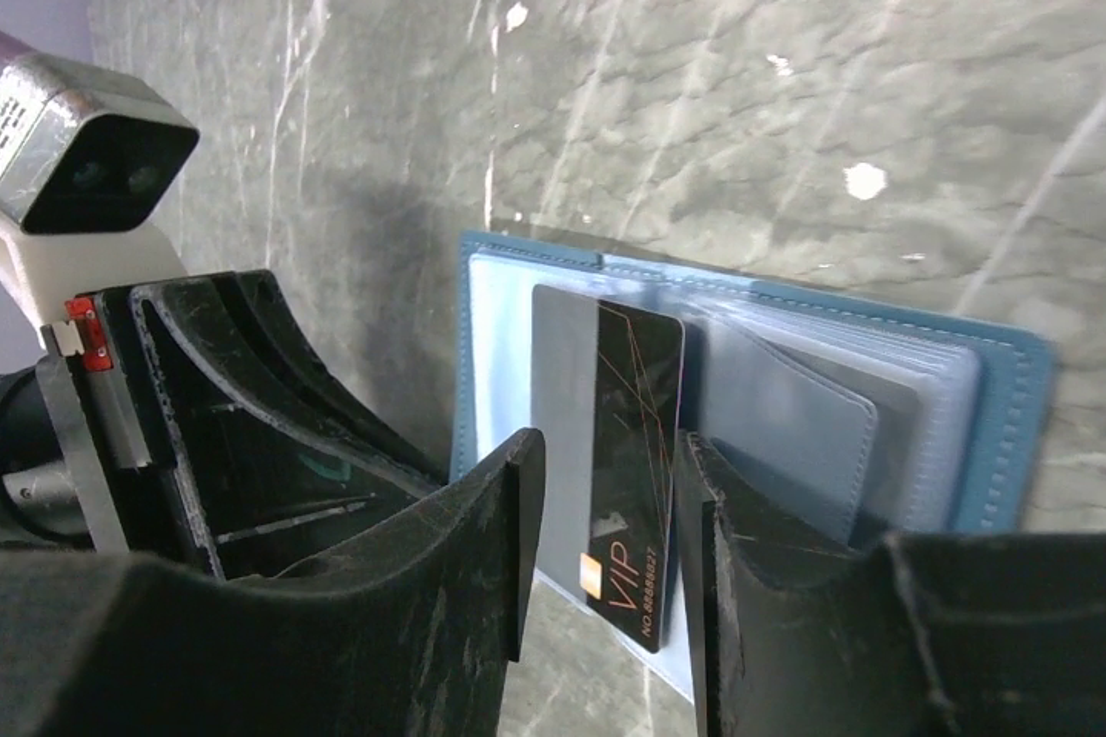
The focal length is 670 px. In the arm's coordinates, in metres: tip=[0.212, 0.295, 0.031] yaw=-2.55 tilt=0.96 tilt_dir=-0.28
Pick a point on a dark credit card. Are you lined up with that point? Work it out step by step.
Dark credit card: pixel (639, 337)
Going straight down, the gripper lands at: (651, 435)
Error right in the picture: about -0.004 m
Error up in the picture: about 0.023 m
Picture right, in the arm's axes = (cos(yaw), sin(yaw)) = (cos(-2.55), sin(-2.55)) = (-0.830, -0.558)
Picture up, in the arm's axes = (-sin(yaw), cos(yaw)) = (0.558, -0.830)
Move = error right * picture right + error up * picture up = -0.004 * (-0.830, -0.558) + 0.023 * (0.558, -0.830) = (0.016, -0.017) m
Target = tip + move = (0.212, 0.295) + (0.016, -0.017) = (0.228, 0.278) m
Distance to move = sqrt(0.016^2 + (-0.017)^2) = 0.023 m
Lined up (within 0.02 m)? 0.023 >= 0.02, so no
